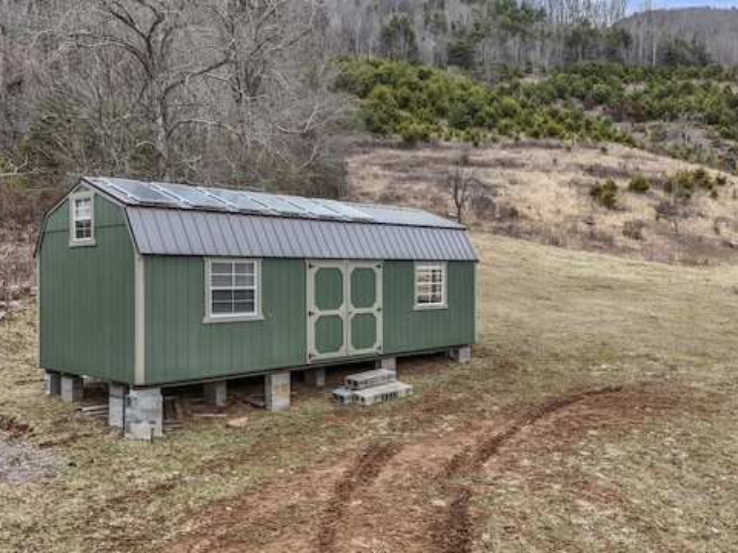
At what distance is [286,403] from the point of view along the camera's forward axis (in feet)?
32.3

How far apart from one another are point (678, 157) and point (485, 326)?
39.4 metres

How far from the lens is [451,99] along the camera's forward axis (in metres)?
52.5

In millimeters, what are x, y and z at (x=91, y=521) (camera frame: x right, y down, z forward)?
(-2529, 2241, 5792)

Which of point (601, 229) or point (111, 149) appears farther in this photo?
point (601, 229)

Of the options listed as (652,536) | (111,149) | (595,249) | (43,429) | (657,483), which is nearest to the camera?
(652,536)

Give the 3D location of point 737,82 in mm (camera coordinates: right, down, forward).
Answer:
(43554, -23003, 71313)

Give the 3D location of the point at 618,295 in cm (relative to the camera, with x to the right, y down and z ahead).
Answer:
(888, 68, 2162)

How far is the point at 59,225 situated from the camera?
9.89 metres

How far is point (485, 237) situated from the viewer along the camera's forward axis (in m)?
29.7

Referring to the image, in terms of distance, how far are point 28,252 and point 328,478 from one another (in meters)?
14.5

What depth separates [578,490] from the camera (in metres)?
6.58

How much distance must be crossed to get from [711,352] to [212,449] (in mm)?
12452

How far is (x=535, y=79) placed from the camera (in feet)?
230

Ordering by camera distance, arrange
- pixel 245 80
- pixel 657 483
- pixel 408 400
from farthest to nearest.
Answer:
pixel 245 80 → pixel 408 400 → pixel 657 483

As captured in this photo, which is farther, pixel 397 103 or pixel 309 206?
pixel 397 103

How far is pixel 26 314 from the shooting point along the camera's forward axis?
15.1 meters

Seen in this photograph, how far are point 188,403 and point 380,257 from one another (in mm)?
4208

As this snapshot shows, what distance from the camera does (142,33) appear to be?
1655 cm

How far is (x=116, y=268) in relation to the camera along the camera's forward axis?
8.68 meters

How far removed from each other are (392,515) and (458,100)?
49610mm

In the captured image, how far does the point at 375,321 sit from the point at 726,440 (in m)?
5.93

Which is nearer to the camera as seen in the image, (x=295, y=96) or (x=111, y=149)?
(x=111, y=149)
